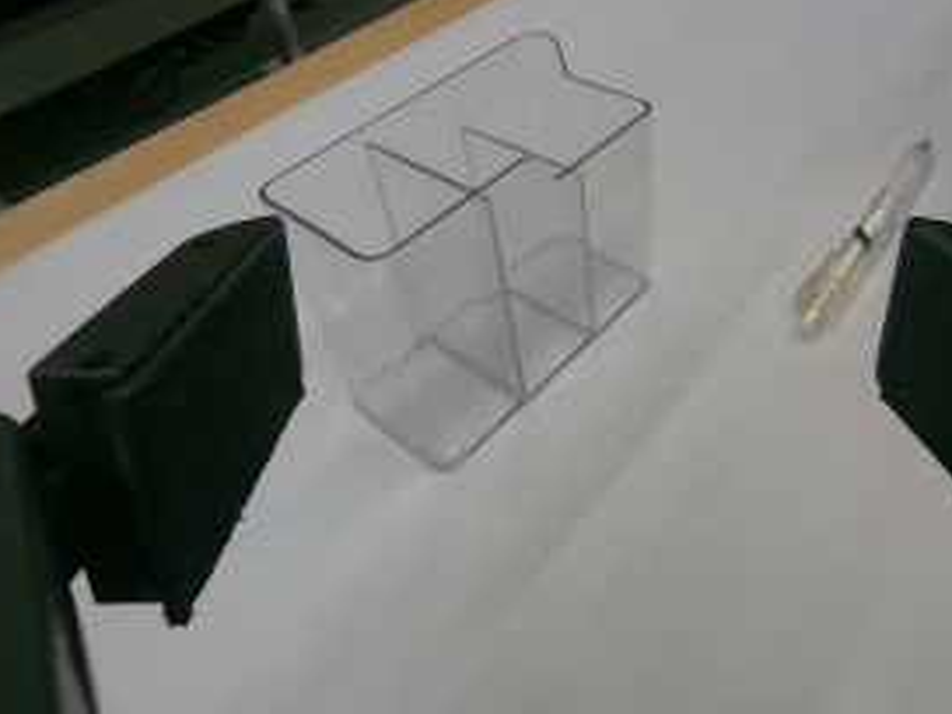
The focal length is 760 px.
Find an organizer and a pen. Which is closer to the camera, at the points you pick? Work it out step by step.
Organizer: at (470, 274), depth ≈ 23.4 cm
Pen: at (859, 243), depth ≈ 32.6 cm
Compare the depths: 23.4 < 32.6
Answer: organizer
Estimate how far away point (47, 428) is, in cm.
6.8
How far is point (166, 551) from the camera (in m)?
0.072
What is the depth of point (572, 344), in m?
0.299
